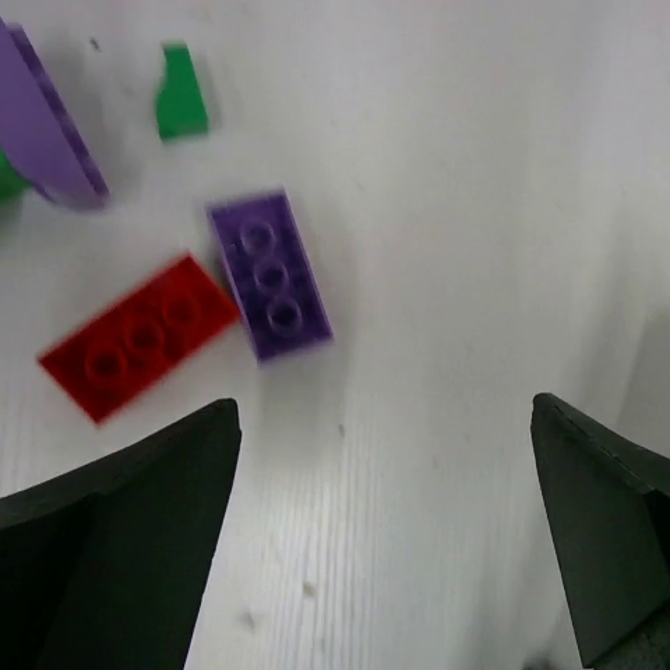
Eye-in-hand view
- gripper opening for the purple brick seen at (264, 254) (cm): 3.1
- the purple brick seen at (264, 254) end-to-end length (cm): 6.2
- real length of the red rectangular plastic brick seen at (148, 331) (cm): 6.3
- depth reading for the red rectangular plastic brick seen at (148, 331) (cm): 20.2
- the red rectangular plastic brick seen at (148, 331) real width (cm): 3.1
